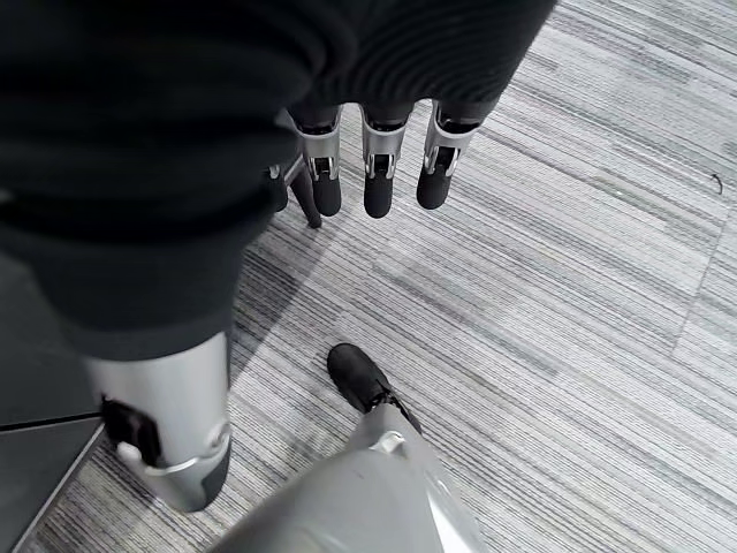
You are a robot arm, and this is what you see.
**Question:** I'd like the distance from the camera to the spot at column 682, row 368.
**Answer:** Maybe 0.526 m.

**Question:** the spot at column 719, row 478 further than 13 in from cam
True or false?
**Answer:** True

